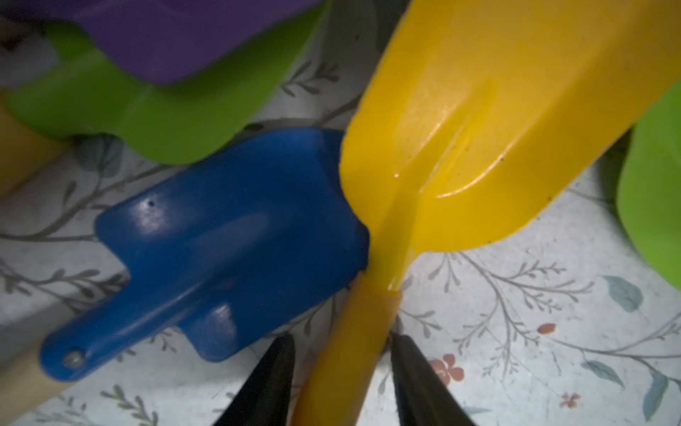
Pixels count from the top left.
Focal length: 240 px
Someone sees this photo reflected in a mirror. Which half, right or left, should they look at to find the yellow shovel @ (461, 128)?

left

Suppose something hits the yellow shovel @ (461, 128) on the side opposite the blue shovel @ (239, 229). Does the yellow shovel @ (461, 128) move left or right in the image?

left

